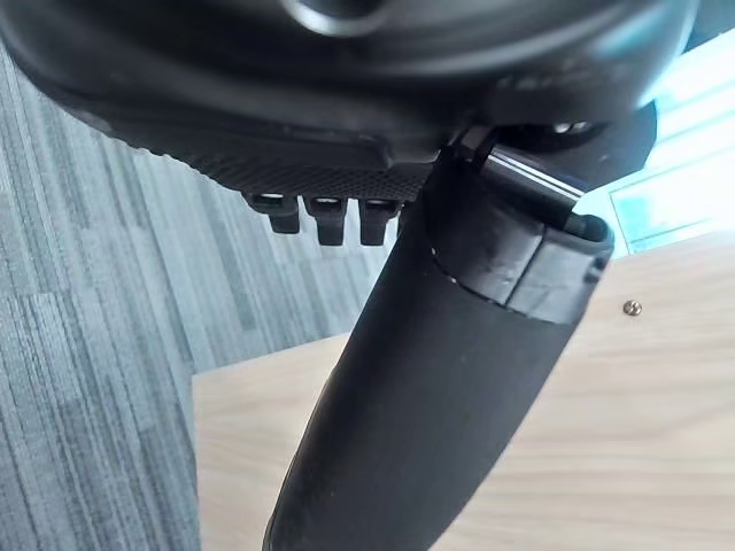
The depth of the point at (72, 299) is 520 millimeters.
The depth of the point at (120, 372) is 535 millimeters.
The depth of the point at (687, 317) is 164 millimeters.
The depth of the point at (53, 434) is 461 millimeters.
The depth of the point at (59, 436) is 464 millimeters.
